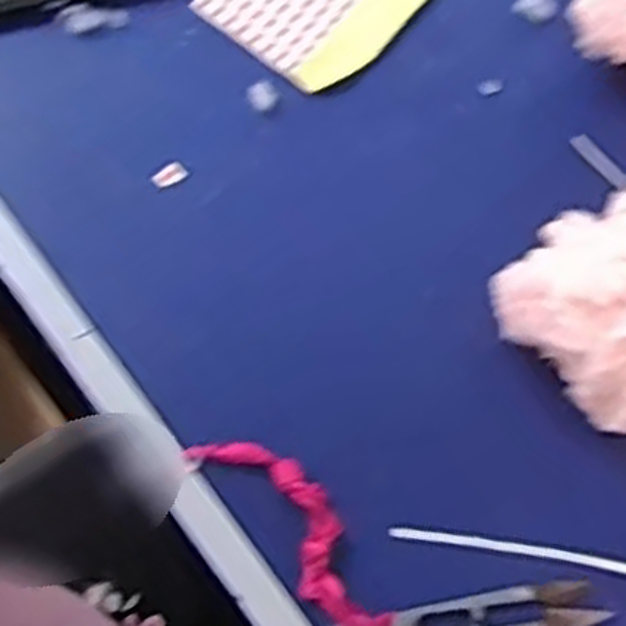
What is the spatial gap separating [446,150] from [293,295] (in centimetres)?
12.0

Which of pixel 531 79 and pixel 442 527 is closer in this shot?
pixel 442 527

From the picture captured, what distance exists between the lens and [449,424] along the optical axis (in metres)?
0.539

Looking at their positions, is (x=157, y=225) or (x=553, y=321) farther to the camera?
(x=157, y=225)

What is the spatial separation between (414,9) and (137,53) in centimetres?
15.8

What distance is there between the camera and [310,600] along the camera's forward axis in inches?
19.29

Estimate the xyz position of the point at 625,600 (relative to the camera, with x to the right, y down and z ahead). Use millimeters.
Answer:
(147, 135, 501)

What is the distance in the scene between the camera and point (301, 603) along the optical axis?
49.4 cm

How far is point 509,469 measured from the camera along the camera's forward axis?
1.737ft

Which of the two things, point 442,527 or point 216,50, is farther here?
point 216,50

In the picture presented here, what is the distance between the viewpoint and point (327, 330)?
551mm

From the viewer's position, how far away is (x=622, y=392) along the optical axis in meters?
0.493

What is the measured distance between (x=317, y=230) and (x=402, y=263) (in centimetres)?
4.8

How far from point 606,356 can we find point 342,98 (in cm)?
20.6

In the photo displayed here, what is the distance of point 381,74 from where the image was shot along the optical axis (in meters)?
0.588

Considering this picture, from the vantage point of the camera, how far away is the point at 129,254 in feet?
1.806

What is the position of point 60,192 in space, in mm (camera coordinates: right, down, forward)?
(-132, -63, 554)

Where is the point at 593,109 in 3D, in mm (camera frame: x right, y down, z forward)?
(157, -114, 596)

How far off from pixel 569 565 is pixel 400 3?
31.8 cm

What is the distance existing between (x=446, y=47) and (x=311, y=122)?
0.090m

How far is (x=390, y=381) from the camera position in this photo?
54.6 centimetres
